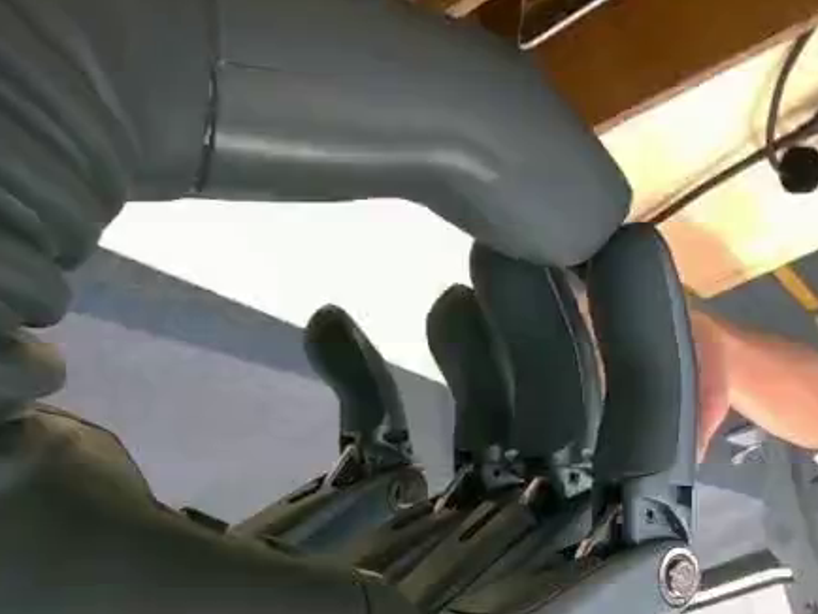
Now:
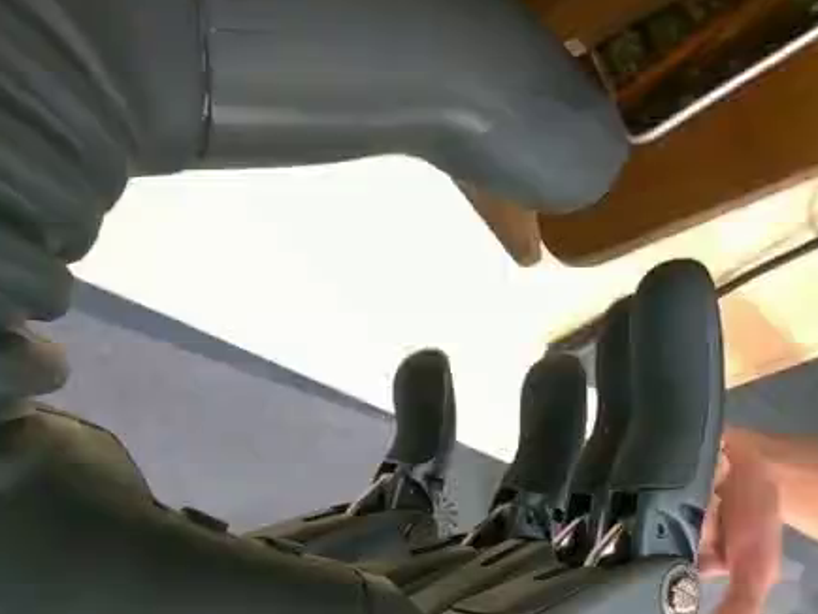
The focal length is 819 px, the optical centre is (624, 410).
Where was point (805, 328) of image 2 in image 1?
[750, 247]
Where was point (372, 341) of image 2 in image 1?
[338, 280]
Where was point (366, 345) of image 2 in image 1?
[333, 285]
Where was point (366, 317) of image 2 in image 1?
[332, 255]
